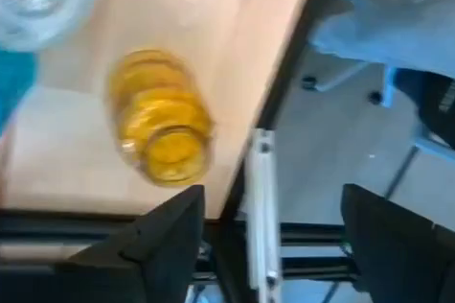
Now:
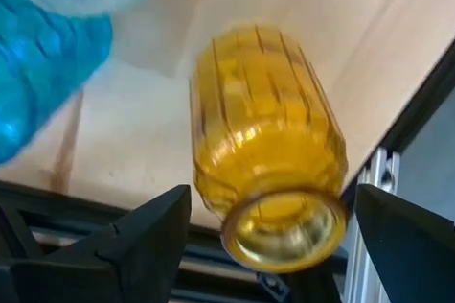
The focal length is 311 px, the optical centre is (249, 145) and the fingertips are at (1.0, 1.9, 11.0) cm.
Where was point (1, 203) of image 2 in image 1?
out of view
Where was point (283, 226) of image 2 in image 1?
[179, 166]
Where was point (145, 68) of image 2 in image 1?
[66, 90]
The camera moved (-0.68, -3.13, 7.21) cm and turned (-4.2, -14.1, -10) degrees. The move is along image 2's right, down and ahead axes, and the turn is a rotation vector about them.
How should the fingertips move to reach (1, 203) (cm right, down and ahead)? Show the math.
Match in image 1: out of view, so can't triangulate
Depth by eye ≈ 18.7 cm
Right of the camera ≈ -15.1 cm
Down from the camera ≈ 3.5 cm
From the fingertips = (right, down, depth) - fingertips = (-15.1, 3.5, 18.7) - (1.0, 1.9, 11.0) = (-16.1, 1.6, 7.7) cm
Between the fingers? no
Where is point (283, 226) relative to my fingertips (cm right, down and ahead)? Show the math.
Match in image 1: (179, 166)
Lens distortion: small
Corrected for the turn = (179, 166) rotated by (4.2, 14.1, 10) degrees = (256, 137)
Parallax in y = 137 - 226 = -89 px
Pixels from centre = 137 - 145 = -8 px
Depth = (focal length · move down - pixels from centre · move ahead) / parallax = (311 · (-3.13) - (-8) · 7.21) / (-89) = (-973.43 - (-57.68)) / (-89) = -915.75 / (-89) = 10.3 cm
Right of the camera = (x - centre x) · depth / focal length = (283 - 249) · 10.3 / 311 = 1.1 cm
Down from the camera = (y - centre y) · depth / focal length = (226 - 145) · 10.3 / 311 = 2.7 cm
From the fingertips = (right, down, depth) - fingertips = (1.1, 2.7, 10.3) - (1.0, 1.9, 11.0) = (0.1, 0.8, -0.7) cm
Between the fingers? yes
